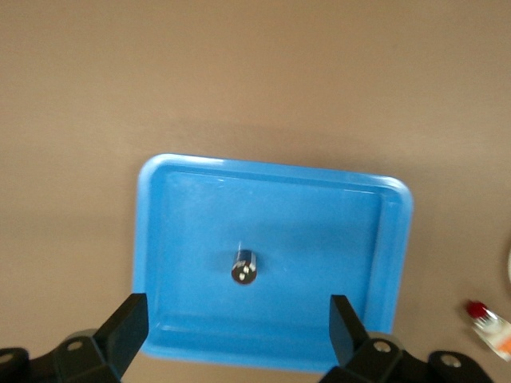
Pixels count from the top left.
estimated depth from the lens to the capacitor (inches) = 14.2
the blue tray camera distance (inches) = 16.1
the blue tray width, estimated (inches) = 13.2
